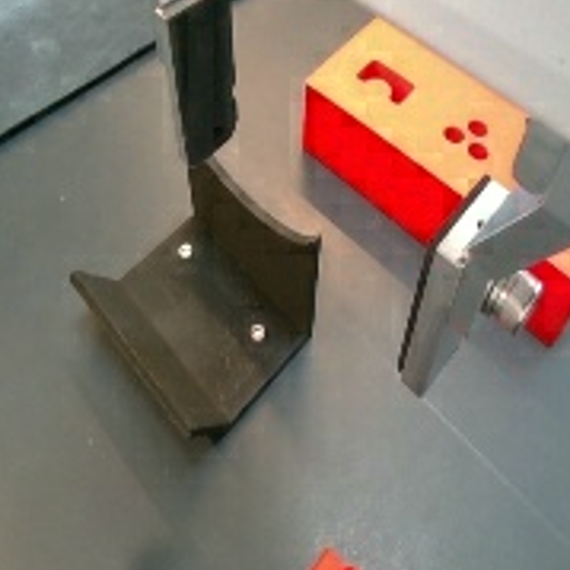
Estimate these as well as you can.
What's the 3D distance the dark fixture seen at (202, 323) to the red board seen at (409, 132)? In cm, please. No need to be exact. 18 centimetres
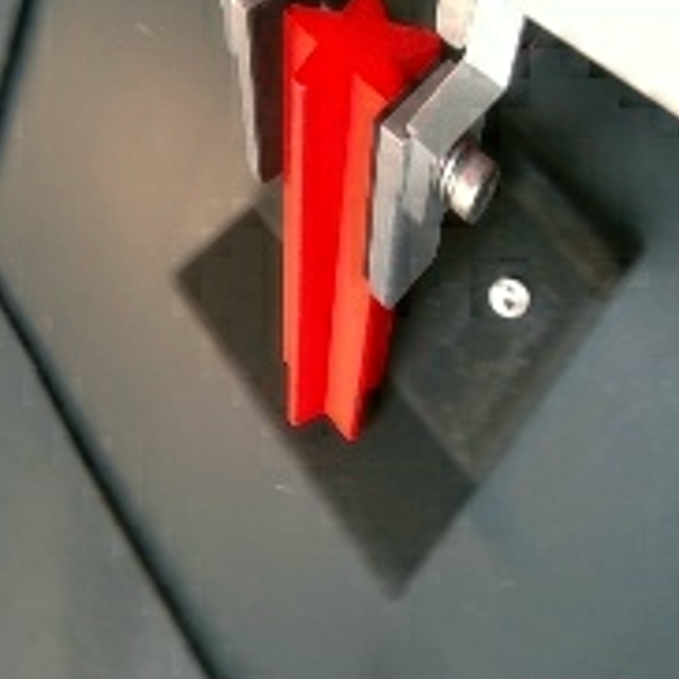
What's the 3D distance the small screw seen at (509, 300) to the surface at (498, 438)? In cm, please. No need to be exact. 4 centimetres
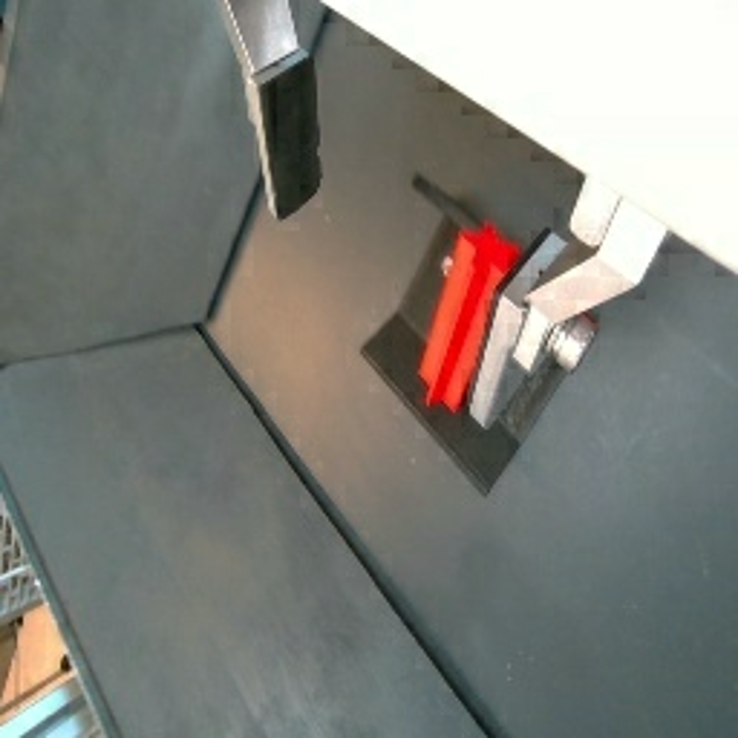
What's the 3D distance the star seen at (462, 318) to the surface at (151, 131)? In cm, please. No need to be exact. 30 centimetres
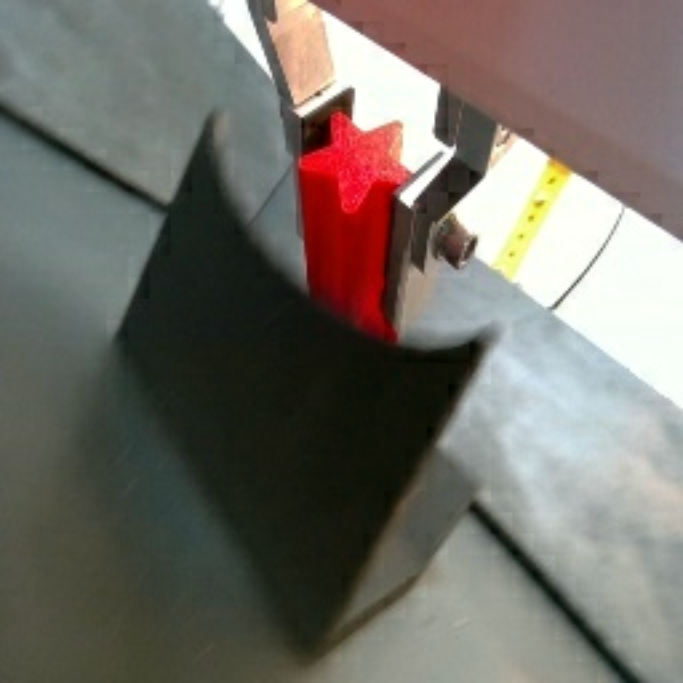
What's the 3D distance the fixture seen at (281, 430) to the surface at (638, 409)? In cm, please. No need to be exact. 36 centimetres
